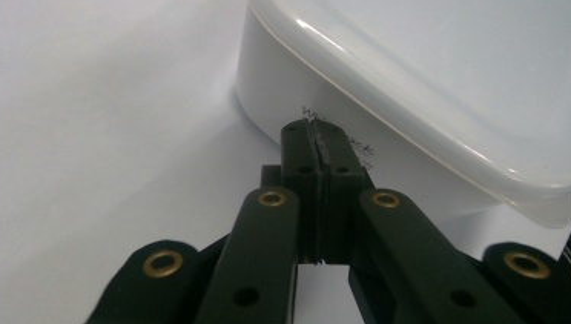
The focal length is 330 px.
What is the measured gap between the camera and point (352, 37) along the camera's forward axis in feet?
0.282

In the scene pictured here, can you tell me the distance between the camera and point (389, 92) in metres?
0.084

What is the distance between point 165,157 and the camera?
0.123 meters

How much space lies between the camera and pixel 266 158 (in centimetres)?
12.9

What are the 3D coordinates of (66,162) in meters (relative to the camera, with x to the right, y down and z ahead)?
(-0.075, 0.000, 0.113)

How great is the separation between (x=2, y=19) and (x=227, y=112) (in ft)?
0.308

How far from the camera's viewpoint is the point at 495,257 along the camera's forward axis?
6.1cm

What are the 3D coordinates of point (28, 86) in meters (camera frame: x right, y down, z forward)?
(-0.094, -0.027, 0.120)

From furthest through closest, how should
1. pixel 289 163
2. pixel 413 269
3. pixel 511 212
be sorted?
pixel 511 212 > pixel 289 163 > pixel 413 269

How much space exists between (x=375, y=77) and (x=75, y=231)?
4.03 inches

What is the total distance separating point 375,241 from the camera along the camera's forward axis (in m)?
0.066

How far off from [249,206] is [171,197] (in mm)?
56

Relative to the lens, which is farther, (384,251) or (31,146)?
(31,146)

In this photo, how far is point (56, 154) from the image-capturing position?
11.3cm

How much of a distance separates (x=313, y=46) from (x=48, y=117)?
0.324 ft

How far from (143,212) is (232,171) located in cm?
3.4

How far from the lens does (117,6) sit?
0.472ft

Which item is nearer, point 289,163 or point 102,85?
point 289,163

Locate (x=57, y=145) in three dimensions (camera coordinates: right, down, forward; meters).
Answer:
(-0.079, -0.006, 0.115)

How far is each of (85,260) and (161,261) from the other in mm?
61

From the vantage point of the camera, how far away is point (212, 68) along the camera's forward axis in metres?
0.144

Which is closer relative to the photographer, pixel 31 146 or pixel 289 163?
pixel 289 163

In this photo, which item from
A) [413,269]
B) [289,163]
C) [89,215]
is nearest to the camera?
[413,269]
